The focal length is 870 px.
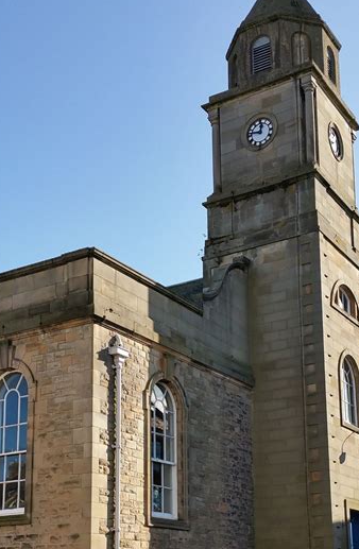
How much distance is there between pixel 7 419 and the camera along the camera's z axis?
17.4m

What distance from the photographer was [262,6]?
26.7 meters

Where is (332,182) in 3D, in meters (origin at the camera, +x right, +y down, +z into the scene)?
(4.34, -2.61, 24.80)

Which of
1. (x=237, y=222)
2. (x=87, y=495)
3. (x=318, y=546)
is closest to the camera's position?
(x=87, y=495)

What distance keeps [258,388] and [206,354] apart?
100 inches

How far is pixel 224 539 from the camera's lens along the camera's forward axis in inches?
775

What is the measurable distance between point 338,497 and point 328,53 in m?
13.3

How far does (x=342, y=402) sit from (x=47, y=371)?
8.79m

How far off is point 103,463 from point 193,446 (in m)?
3.61

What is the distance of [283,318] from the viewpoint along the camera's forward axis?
22434mm

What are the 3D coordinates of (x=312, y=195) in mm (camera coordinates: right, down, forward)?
(3510, -2066, 23062)

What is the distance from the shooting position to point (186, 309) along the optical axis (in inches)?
789

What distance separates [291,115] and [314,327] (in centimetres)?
633

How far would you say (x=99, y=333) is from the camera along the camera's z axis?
16.7 metres

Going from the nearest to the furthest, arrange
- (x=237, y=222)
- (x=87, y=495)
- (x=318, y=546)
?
(x=87, y=495) < (x=318, y=546) < (x=237, y=222)

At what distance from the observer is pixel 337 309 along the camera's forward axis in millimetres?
23039

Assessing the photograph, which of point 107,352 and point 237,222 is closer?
point 107,352

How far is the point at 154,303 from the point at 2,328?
3332mm

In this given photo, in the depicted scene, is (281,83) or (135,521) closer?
(135,521)

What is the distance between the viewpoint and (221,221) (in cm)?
2435

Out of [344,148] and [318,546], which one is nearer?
[318,546]

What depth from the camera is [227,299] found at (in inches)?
870

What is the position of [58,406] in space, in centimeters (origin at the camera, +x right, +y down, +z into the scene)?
(-229, 250, 1642)
